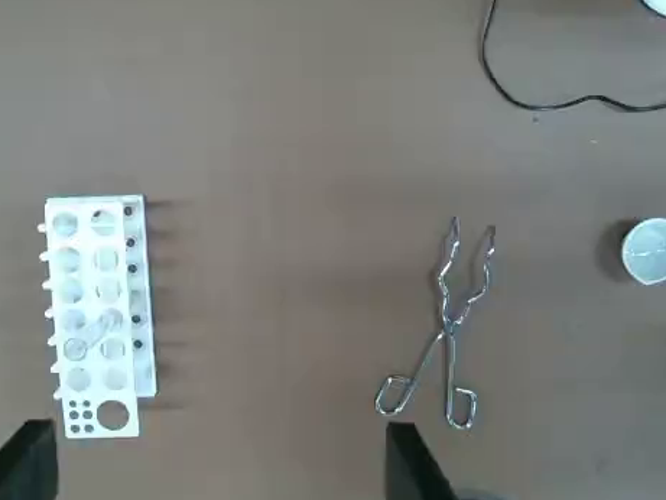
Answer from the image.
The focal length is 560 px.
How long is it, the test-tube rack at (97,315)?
Approximately 22.3 cm.
